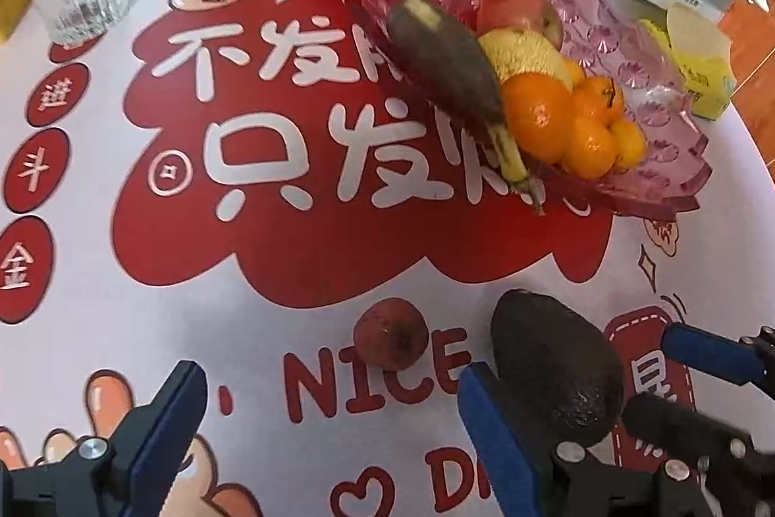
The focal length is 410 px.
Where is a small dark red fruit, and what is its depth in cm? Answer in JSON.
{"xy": [390, 335], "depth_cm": 16.1}
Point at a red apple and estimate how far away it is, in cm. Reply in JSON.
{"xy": [511, 8], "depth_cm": 21.9}
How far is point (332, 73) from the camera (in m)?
0.25
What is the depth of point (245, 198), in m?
0.21
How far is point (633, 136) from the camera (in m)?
0.19
